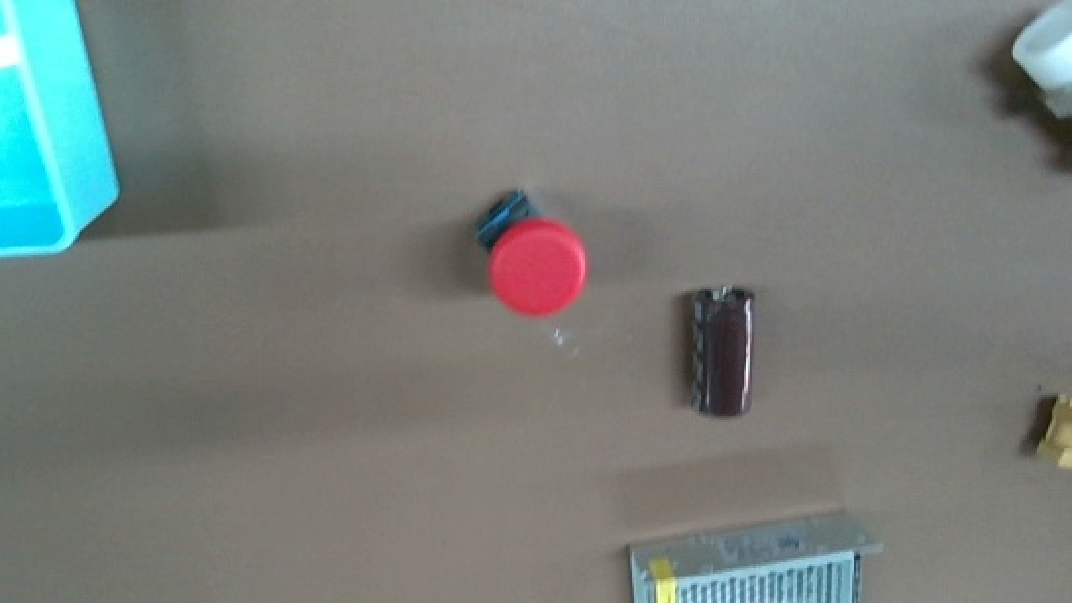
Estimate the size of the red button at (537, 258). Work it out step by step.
Real size ≈ 3.8 cm
Edge pixels: (537, 219), (537, 317)
Apparent size = 317 − 219 = 98 px
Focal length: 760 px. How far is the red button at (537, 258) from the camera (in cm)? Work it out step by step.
Depth = focal length × real size / apparent size = 760 × 3.8 / 98 = 29.5 cm
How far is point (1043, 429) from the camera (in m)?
0.421
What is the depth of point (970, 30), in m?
0.340
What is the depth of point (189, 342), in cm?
37.6
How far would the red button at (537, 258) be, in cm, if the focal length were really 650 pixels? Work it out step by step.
Depth = focal length × real size / apparent size = 650 × 3.8 / 98 = 25.2 cm
